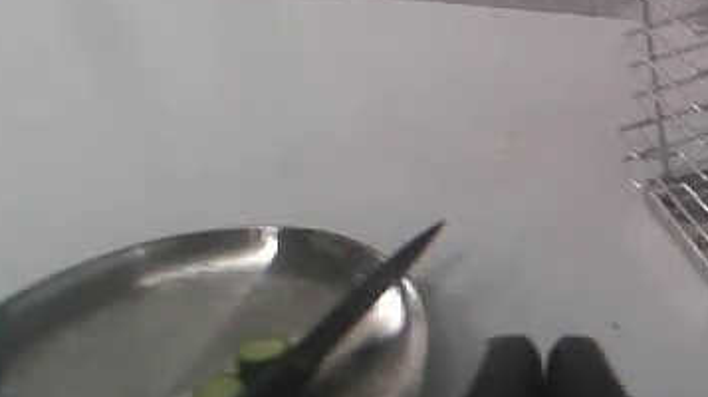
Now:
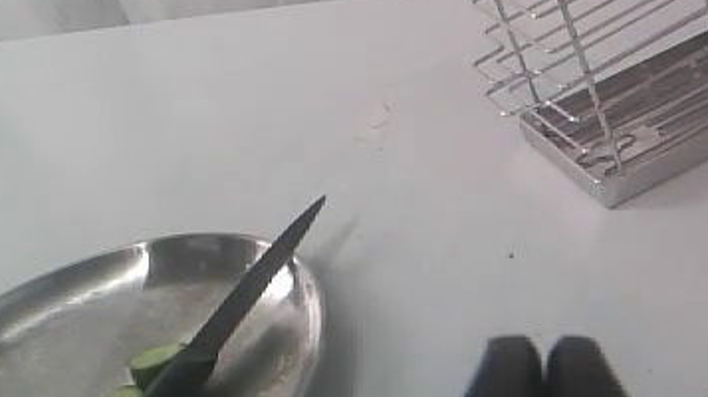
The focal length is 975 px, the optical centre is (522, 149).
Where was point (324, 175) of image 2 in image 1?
[441, 192]
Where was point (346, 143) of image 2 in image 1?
[466, 163]
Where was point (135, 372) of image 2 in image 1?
[242, 362]
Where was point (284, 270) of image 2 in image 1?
[393, 289]
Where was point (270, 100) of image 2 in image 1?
[398, 98]
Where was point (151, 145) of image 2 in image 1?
[279, 119]
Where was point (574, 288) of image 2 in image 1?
[674, 379]
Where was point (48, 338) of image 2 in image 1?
[160, 300]
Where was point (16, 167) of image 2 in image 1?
[150, 111]
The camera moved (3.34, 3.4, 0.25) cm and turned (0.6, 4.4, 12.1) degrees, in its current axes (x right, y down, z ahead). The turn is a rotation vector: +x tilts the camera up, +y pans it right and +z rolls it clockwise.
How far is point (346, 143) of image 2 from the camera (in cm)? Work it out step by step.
Same point in image 1: (466, 163)
Lens distortion: small
With the camera's turn undone = (466, 163) rotated by (-0.6, -4.4, -12.1) degrees = (396, 193)
Shift in x = 396 - 346 = 50 px
Pixels from centre = 396 - 522 = -126 px
Depth = (focal length * move right - pixels from centre * move ahead) / shift = (975 * 3.34 - (-126) * 0.25) / 50 = (3256.5 - (-31.5)) / 50 = 3288 / 50 = 65.8 cm
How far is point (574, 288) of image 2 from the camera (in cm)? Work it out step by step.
Same point in image 1: (674, 379)
Lens distortion: small
With the camera's turn undone = (674, 379) rotated by (-0.6, -4.4, -12.1) degrees = (644, 358)
Shift in x = 644 - 574 = 70 px
Pixels from centre = 644 - 522 = 122 px
Depth = (focal length * move right - pixels from centre * move ahead) / shift = (975 * 3.34 - 122 * 0.25) / 70 = (3256.5 - 30.5) / 70 = 3226 / 70 = 46.1 cm
